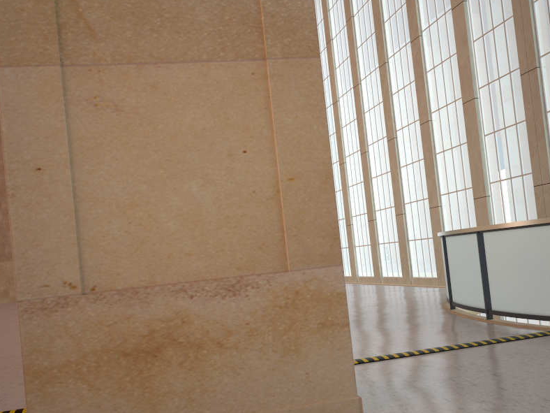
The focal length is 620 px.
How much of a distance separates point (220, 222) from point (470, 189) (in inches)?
748

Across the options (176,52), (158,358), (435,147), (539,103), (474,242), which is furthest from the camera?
(435,147)

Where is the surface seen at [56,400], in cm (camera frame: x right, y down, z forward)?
(-191, 169, 528)

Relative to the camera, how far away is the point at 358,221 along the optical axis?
1335 inches

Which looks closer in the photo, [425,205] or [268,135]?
[268,135]

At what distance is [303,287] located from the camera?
592 cm

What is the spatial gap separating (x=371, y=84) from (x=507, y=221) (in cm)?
1212

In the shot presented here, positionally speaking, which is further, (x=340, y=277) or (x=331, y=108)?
(x=331, y=108)

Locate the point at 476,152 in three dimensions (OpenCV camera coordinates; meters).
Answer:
(7.18, -1.91, 22.34)

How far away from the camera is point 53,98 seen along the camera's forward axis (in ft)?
18.2

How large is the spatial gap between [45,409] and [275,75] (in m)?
3.72

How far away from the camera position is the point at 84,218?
18.1 feet

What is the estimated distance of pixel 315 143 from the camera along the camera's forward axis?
20.0 ft

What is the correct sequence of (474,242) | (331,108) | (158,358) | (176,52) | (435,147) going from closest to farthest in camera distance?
(158,358), (176,52), (474,242), (435,147), (331,108)

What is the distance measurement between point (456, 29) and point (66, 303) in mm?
20869

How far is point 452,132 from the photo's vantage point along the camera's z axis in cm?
2405

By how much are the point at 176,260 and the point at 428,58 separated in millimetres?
21967

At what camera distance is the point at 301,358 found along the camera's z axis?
5.85 meters

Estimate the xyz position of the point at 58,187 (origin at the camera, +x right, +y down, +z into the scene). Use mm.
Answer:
(-1930, -167, 5472)

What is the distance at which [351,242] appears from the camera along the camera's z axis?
34.7m

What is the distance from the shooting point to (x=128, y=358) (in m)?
5.46

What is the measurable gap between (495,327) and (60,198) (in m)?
8.02
